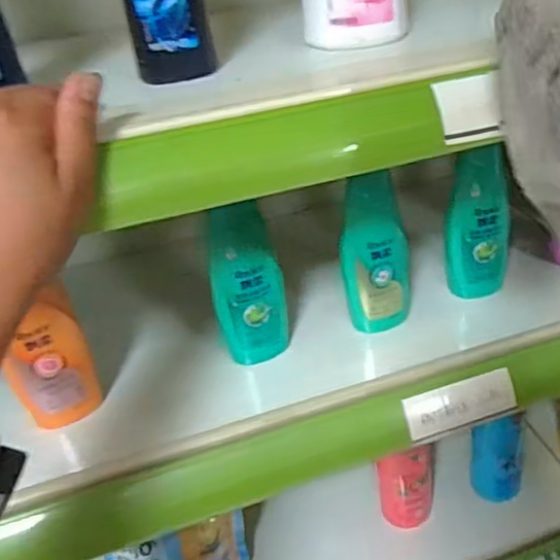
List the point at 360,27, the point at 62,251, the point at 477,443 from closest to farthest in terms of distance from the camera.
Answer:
the point at 62,251, the point at 360,27, the point at 477,443

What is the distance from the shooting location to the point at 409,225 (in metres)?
0.652

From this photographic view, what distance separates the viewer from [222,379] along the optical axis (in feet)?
1.885

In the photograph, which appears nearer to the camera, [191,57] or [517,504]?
[191,57]

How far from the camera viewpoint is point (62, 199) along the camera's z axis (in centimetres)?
30.2

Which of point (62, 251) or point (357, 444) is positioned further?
point (357, 444)

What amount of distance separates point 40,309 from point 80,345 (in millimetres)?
50

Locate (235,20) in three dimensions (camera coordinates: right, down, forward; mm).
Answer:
(-41, -245, 575)

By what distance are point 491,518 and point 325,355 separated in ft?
1.159

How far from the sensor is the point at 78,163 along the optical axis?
31.4 cm

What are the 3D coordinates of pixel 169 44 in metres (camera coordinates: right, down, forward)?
(-0.071, -0.155, 0.407)

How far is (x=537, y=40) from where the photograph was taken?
25.6cm

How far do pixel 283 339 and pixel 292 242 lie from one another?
0.770ft

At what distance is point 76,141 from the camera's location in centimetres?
31.6

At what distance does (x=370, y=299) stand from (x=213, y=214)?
159 mm

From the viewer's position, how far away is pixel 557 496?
74.0 cm

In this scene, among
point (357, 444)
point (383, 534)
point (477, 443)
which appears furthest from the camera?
point (383, 534)

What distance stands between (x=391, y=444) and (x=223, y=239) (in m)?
0.208

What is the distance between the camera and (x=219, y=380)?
57.3cm

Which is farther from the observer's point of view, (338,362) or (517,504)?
(517,504)

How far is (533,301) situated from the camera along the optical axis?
60.7cm

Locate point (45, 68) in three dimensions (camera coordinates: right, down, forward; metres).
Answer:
(-0.193, -0.178, 0.528)

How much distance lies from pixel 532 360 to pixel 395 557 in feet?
1.343
